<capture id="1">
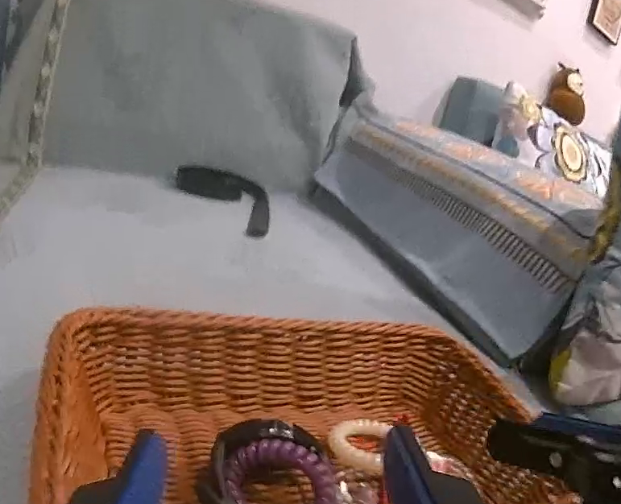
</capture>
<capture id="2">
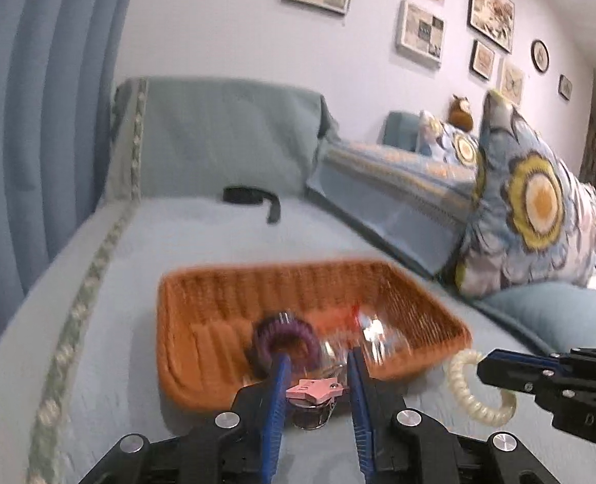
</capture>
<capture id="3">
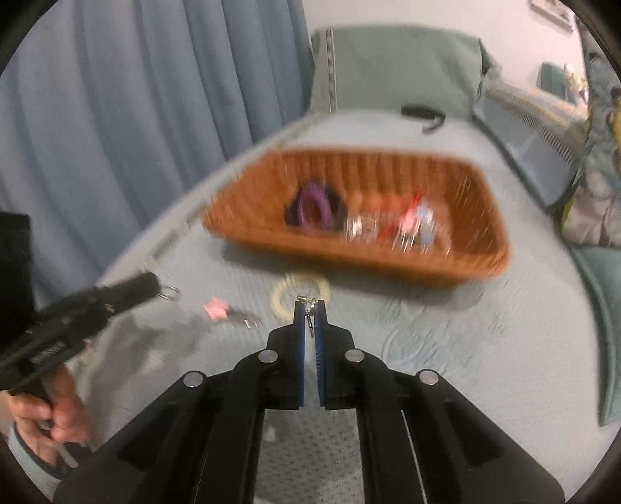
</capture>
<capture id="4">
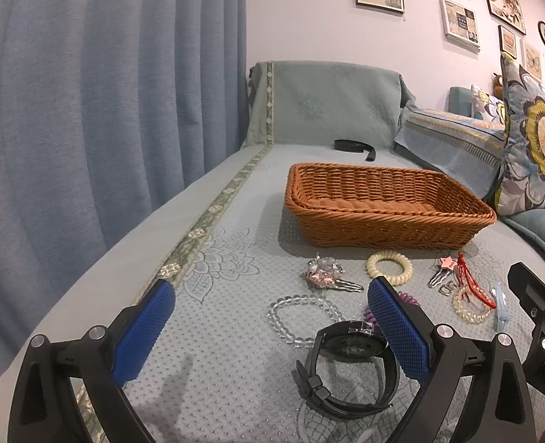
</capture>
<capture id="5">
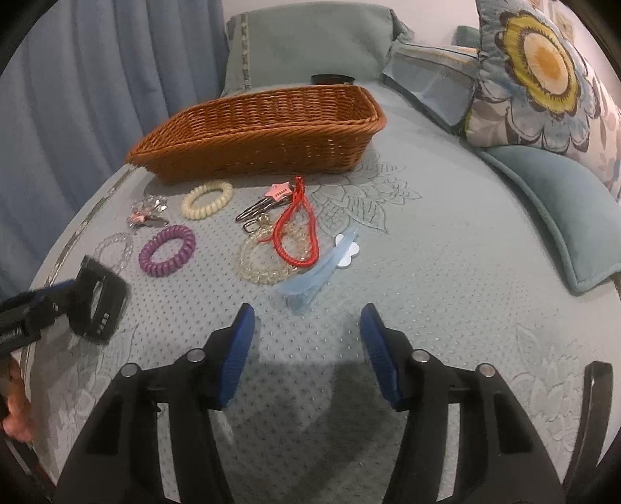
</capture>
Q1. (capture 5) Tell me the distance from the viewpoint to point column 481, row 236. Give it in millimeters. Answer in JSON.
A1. {"estimate_mm": 174}

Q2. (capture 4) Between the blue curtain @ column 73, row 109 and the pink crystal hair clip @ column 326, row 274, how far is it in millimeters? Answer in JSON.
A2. {"estimate_mm": 455}

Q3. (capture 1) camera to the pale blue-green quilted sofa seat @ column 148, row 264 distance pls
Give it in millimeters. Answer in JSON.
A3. {"estimate_mm": 542}

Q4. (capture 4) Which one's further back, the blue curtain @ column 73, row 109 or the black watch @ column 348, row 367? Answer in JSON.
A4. {"estimate": "blue curtain"}

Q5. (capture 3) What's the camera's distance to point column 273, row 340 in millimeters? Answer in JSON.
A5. {"estimate_mm": 89}

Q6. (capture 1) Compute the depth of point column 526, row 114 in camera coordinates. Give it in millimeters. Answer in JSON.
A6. {"estimate_mm": 1259}

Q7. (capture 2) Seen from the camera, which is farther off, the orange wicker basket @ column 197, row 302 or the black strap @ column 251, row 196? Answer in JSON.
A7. {"estimate": "black strap"}

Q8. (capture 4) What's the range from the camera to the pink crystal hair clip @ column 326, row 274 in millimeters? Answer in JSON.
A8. {"estimate_mm": 231}

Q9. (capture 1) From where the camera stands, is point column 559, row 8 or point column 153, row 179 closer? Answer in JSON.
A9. {"estimate": "point column 153, row 179"}

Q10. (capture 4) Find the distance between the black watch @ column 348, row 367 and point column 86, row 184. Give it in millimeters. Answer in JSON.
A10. {"estimate_mm": 461}

